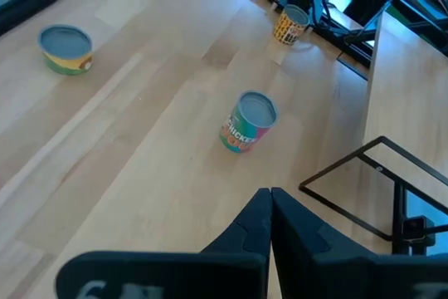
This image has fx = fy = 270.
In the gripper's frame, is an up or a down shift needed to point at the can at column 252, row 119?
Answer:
down
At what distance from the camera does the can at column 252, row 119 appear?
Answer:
388 millimetres
